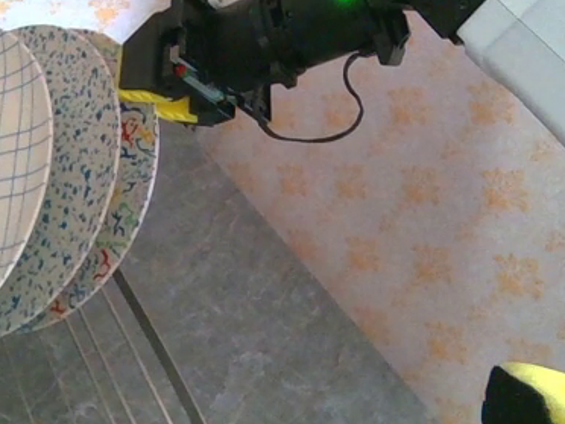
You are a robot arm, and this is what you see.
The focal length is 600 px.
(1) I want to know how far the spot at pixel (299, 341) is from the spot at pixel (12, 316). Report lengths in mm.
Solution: 351 millimetres
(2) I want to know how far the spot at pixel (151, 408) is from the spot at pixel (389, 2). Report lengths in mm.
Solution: 390 millimetres
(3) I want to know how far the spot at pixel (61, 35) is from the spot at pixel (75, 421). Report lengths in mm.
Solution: 309 millimetres
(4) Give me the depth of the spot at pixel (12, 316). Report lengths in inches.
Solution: 15.5 inches
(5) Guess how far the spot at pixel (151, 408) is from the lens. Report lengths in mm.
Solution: 520 millimetres
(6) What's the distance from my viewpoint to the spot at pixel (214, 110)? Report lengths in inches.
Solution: 15.4 inches
